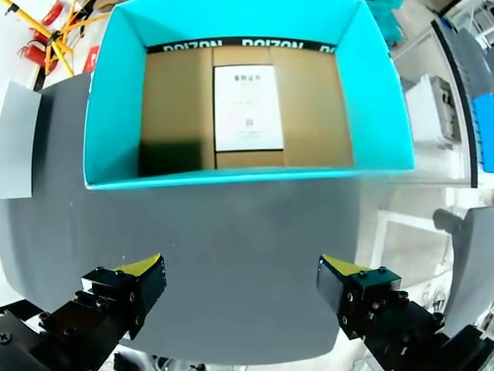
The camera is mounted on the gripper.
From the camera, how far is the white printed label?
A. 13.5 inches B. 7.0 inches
A. 13.5 inches

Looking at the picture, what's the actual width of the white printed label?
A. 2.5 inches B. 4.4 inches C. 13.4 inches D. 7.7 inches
B. 4.4 inches

